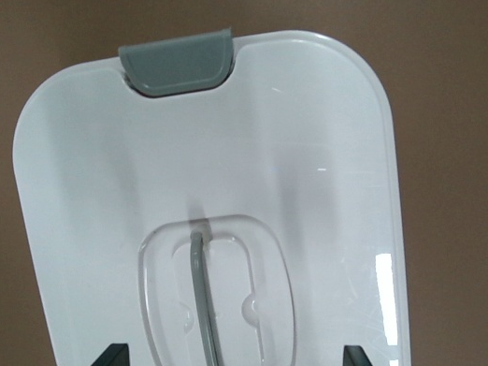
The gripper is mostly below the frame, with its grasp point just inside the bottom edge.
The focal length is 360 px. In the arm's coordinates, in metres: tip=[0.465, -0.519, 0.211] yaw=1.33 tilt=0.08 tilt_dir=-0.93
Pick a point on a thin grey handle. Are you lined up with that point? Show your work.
Thin grey handle: at (205, 308)
Spot straight below the gripper: (247, 311)
Error right in the picture ≈ -0.025 m
Error up in the picture ≈ 0.003 m
Picture right, in the arm's axes = (cos(yaw), sin(yaw)) = (cos(1.33), sin(1.33)) = (0.238, 0.971)
Picture up, in the arm's axes = (-sin(yaw), cos(yaw)) = (-0.971, 0.238)
Move = error right × picture right + error up × picture up = -0.025 × (0.238, 0.971) + 0.003 × (-0.971, 0.238) = (-0.009, -0.024) m
Goal = tip + move = (0.465, -0.519) + (-0.009, -0.024) = (0.456, -0.543) m
Distance to move = √((-0.009)² + (-0.024)²) = 0.026 m
Lined up (within 0.02 m)? 0.026 ≥ 0.02, so no
